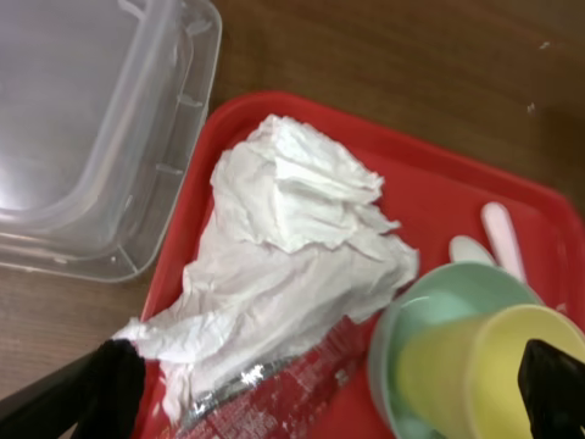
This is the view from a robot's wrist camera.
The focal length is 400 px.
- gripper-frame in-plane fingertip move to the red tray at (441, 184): right: 0.082 meters / down: 0.034 meters
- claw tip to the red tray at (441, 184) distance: 0.224 meters
